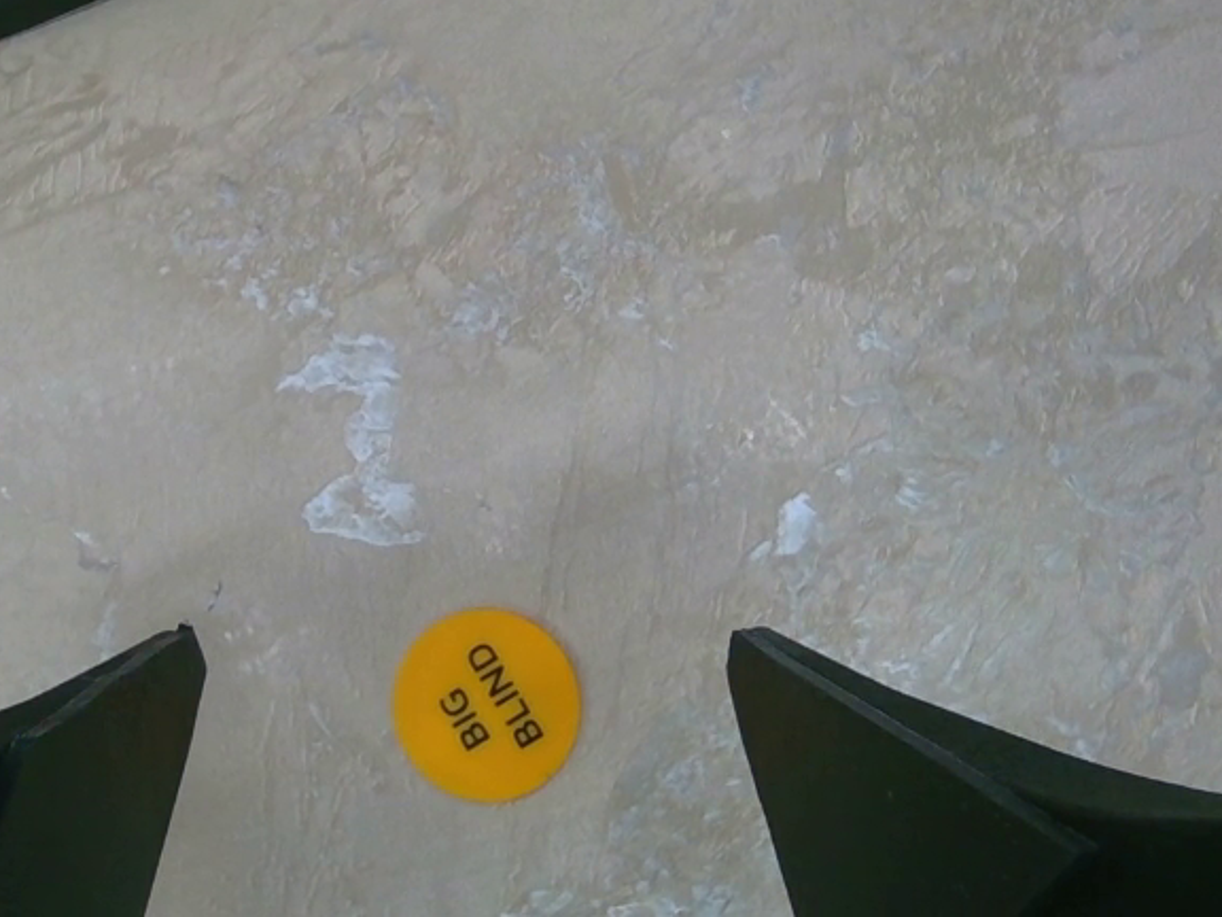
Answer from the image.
Could a parallel gripper set to 4 inches close around the yellow disc?

Yes.

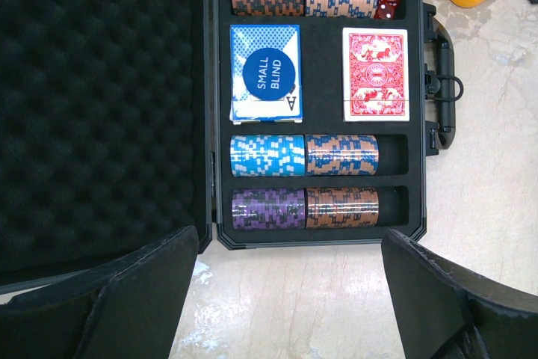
Could a parallel gripper set to 1.2 inches close around the red card deck?

No.

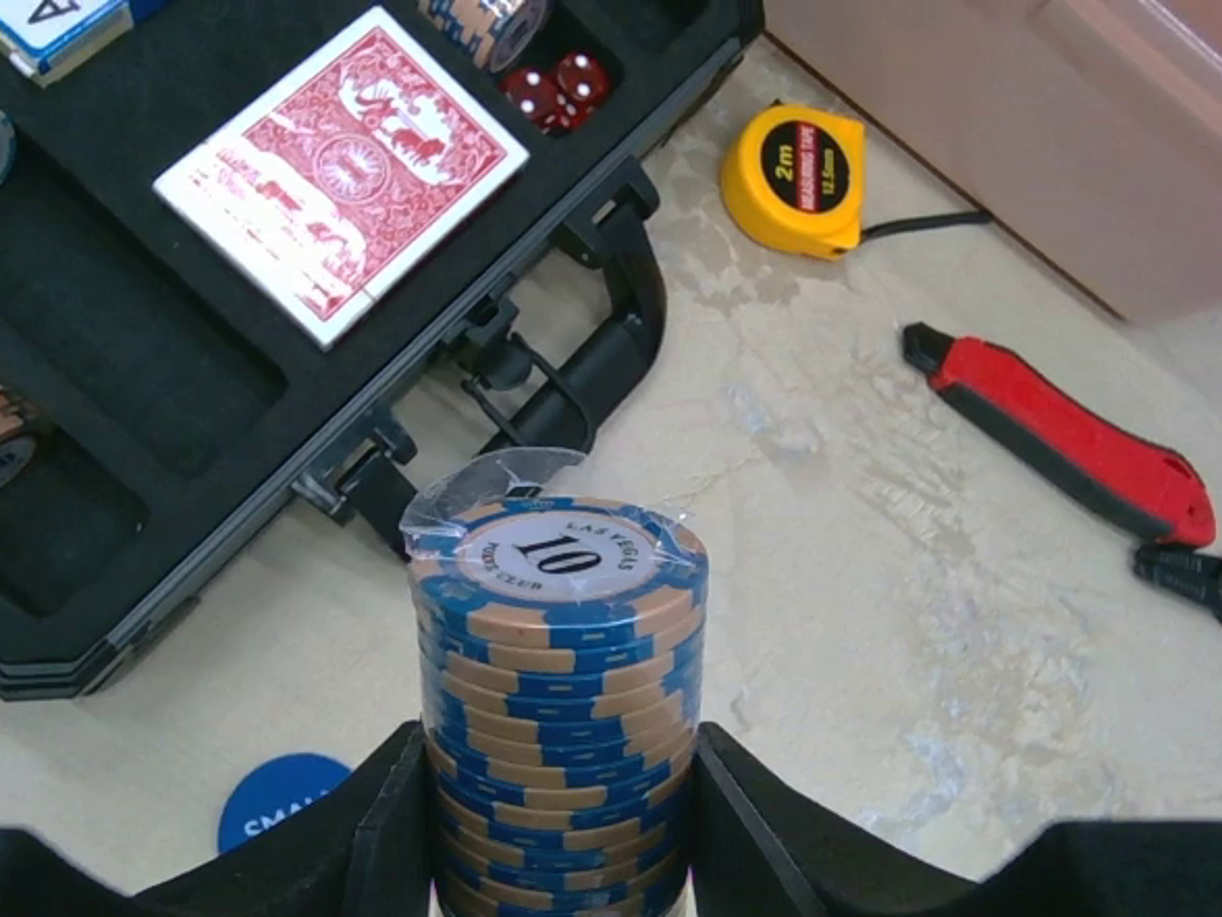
Could a parallel gripper set to 4 inches close around the tape measure?

Yes.

